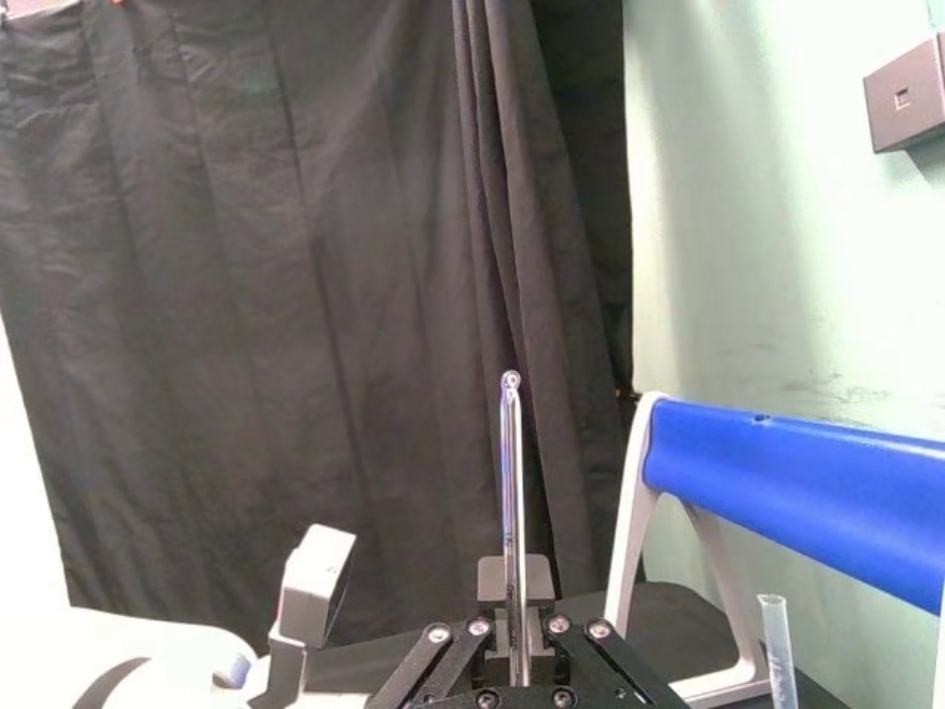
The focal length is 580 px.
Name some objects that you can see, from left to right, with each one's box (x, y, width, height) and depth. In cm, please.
black curtain: [0, 0, 623, 650]; 117.2 cm
black curtain: [532, 0, 100, 393]; 111.8 cm
blue chair: [605, 393, 340, 316]; 26.8 cm
clear plastic tube: [757, 594, 42, 115]; 40.2 cm
grey wall socket box: [864, 32, 81, 122]; 59.1 cm

